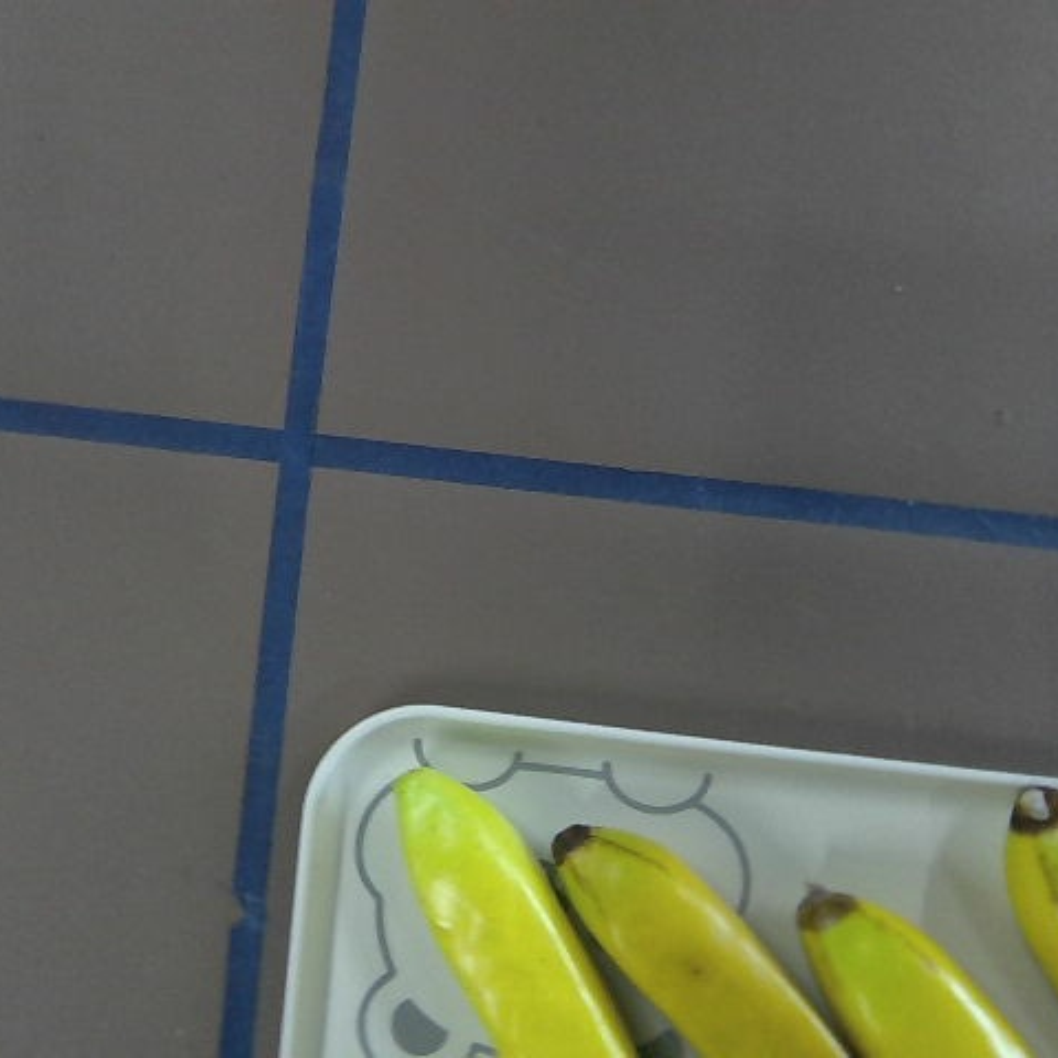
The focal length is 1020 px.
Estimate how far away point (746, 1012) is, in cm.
26.6
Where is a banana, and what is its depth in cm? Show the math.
Location: (675, 937)
Edge pixels: (645, 993), (736, 913)
Size in the image = sqrt((736 - 645)**2 + (993 - 913)**2) = 121 px
Real size ~ 3.2 cm
Distance from the camera = focal length * real size / size in the image = 1020 * 3.2 / 121 = 27.0 cm
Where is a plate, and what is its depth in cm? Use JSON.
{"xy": [772, 821], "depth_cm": 29.9}
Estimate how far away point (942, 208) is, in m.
0.308
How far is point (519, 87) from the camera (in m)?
0.313
